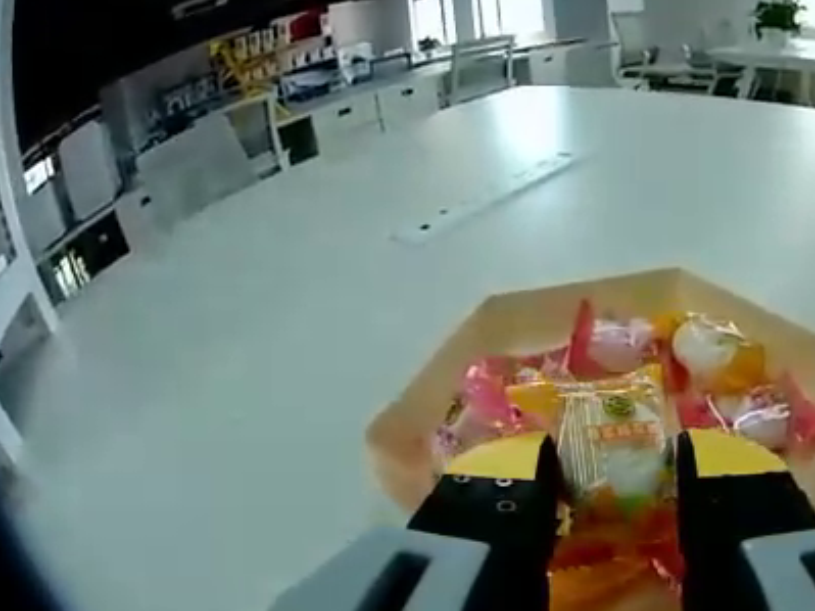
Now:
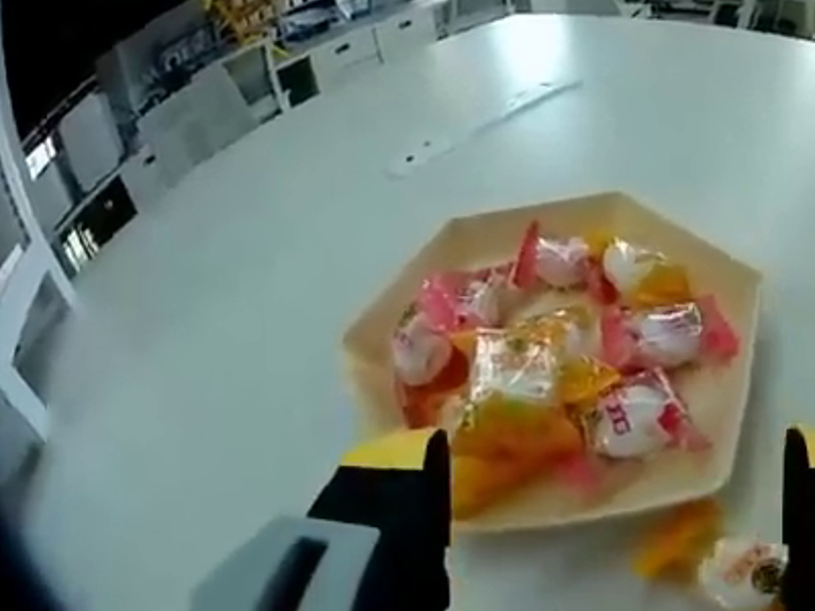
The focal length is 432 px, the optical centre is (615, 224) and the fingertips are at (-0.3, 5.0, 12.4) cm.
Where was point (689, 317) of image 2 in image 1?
[775, 400]
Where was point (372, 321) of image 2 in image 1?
[404, 415]
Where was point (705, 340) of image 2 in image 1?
[793, 423]
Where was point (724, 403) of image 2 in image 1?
out of view
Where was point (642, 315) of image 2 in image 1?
[727, 400]
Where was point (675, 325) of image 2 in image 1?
[761, 409]
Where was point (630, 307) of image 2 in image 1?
[712, 391]
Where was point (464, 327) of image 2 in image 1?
[521, 422]
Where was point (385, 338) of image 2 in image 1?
[423, 436]
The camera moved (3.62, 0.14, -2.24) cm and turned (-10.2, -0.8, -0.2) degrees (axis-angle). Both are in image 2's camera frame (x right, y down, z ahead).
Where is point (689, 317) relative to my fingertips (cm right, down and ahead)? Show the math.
In image 1: (775, 400)
Lens distortion: too large to triangulate
Estimated depth ≈ 20.1 cm
Right of the camera = (x − centre x) × depth / focal length = (689 − 615) × 20.1 / 432 = 3.4 cm
Down from the camera = (y − centre y) × depth / focal length = (317 − 224) × 20.1 / 432 = 4.3 cm
Offset = (right, down, depth) − fingertips = (3.4, 4.3, 20.1) − (-0.3, 5.0, 12.4) = (3.7, -0.7, 7.7) cm
Would closing now pinch that exact spot? no
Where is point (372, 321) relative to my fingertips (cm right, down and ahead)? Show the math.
In image 1: (404, 415)
Lens distortion: too large to triangulate
Estimated depth ≈ 20.3 cm
Right of the camera ≈ -13.1 cm
Down from the camera ≈ 5.3 cm
Offset = (right, down, depth) − fingertips = (-13.1, 5.3, 20.3) − (-0.3, 5.0, 12.4) = (-12.8, 0.3, 7.9) cm
Would closing now pinch that exact spot? no
